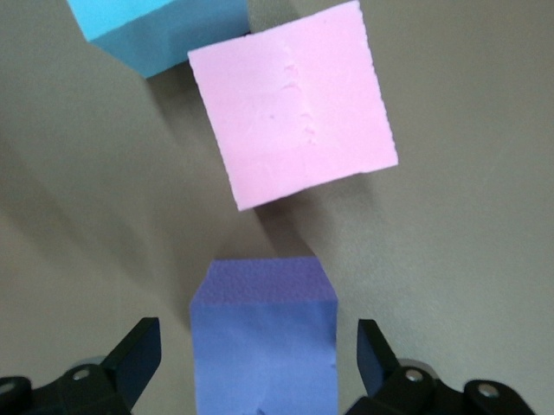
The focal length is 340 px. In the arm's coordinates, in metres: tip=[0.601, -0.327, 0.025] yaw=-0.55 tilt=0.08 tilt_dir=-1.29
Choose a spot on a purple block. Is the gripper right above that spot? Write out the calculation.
Purple block: pixel (264, 338)
Where the gripper would land: (258, 337)
Gap right in the image ≈ 0.003 m
Gap up in the image ≈ 0.016 m
Image right, in the arm's axes = (cos(yaw), sin(yaw)) = (cos(-0.55), sin(-0.55)) = (0.853, -0.523)
Image up, in the arm's axes = (-sin(yaw), cos(yaw)) = (0.523, 0.853)
Move = gap right × image right + gap up × image up = 0.003 × (0.853, -0.523) + 0.016 × (0.523, 0.853) = (0.011, 0.012) m
Target = tip + move = (0.601, -0.327) + (0.011, 0.012) = (0.612, -0.315) m
Length of the move = √(0.011² + 0.012²) = 0.016 m
Lined up (within 0.02 m)? 0.016 < 0.02, so yes
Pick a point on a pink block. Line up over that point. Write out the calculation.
Pink block: pixel (294, 113)
Where the gripper would land: (258, 337)
Gap right in the image ≈ 0.016 m
Gap up in the image ≈ 0.102 m
Image right, in the arm's axes = (cos(yaw), sin(yaw)) = (cos(-0.55), sin(-0.55)) = (0.853, -0.523)
Image up, in the arm's axes = (-sin(yaw), cos(yaw)) = (0.523, 0.853)
Move = gap right × image right + gap up × image up = 0.016 × (0.853, -0.523) + 0.102 × (0.523, 0.853) = (0.067, 0.079) m
Target = tip + move = (0.601, -0.327) + (0.067, 0.079) = (0.668, -0.248) m
Length of the move = √(0.067² + 0.079²) = 0.104 m
Lined up already (within 0.02 m)? 0.104 ≥ 0.02, so no
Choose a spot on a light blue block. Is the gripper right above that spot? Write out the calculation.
Light blue block: pixel (157, 29)
Where the gripper would land: (258, 337)
Gap right in the image ≈ -0.036 m
Gap up in the image ≈ 0.137 m
Image right, in the arm's axes = (cos(yaw), sin(yaw)) = (cos(-0.55), sin(-0.55)) = (0.853, -0.523)
Image up, in the arm's axes = (-sin(yaw), cos(yaw)) = (0.523, 0.853)
Move = gap right × image right + gap up × image up = -0.036 × (0.853, -0.523) + 0.137 × (0.523, 0.853) = (0.041, 0.136) m
Target = tip + move = (0.601, -0.327) + (0.041, 0.136) = (0.642, -0.191) m
Length of the move = √(0.041² + 0.136²) = 0.142 m
Lined up (within 0.02 m)? 0.142 ≥ 0.02, so no
